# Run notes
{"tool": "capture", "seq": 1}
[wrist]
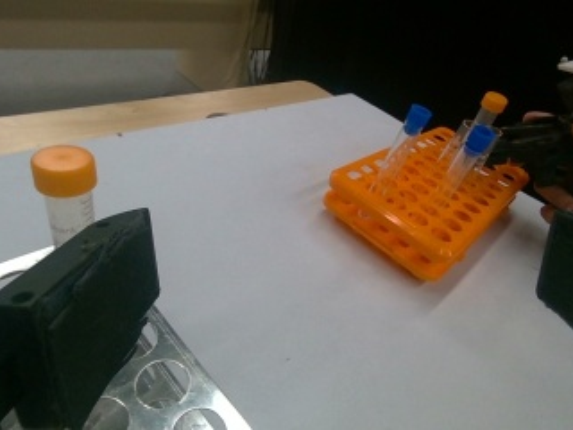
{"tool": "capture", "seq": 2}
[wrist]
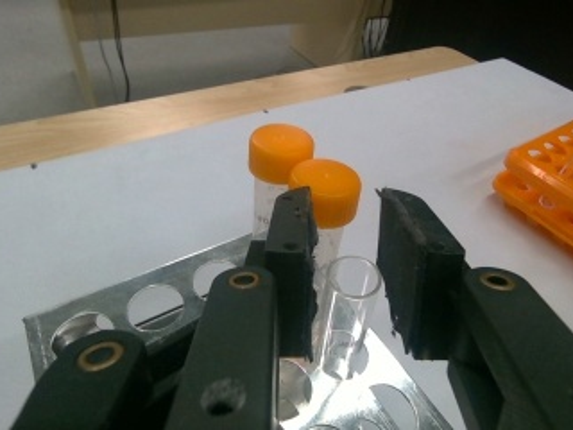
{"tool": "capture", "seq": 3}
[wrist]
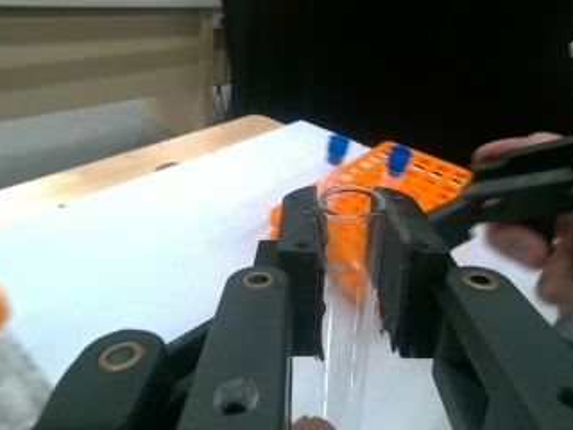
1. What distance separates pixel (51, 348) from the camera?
Approx. 267 mm.
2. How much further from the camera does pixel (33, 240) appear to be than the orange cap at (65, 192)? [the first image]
Approx. 128 mm.
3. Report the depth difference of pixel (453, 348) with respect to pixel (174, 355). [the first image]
Approx. 124 mm.
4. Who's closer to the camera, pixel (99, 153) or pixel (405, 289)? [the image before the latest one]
Pixel (405, 289).
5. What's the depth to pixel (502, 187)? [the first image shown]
Approx. 393 mm.
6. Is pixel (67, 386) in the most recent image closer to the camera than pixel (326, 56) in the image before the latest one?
Yep.
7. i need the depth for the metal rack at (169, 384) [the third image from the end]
Approx. 145 mm.
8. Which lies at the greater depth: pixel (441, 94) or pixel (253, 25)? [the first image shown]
Pixel (253, 25).
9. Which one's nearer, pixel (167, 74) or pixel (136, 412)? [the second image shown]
Pixel (136, 412).
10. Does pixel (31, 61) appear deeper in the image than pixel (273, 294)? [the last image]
Yep.
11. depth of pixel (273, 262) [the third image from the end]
Approx. 307 mm.
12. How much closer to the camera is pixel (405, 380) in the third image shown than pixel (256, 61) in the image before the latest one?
1754 mm.
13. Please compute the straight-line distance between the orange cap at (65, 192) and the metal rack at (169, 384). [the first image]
Approx. 80 mm.
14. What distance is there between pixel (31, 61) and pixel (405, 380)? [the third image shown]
Approx. 1545 mm.
